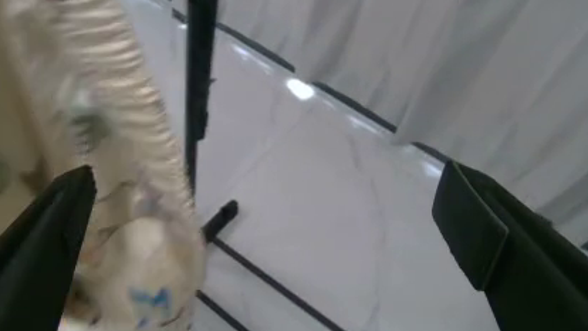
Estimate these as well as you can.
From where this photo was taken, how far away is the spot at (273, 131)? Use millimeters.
Close to 1519 millimeters.
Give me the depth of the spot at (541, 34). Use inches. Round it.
Roughly 49 inches.
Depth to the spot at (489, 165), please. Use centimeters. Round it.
It's about 151 centimeters away.
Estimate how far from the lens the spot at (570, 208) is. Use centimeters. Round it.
Roughly 140 centimeters from the viewpoint.
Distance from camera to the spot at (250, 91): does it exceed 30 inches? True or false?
true
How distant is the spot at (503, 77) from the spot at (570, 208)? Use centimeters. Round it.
Roughly 42 centimeters in a straight line.
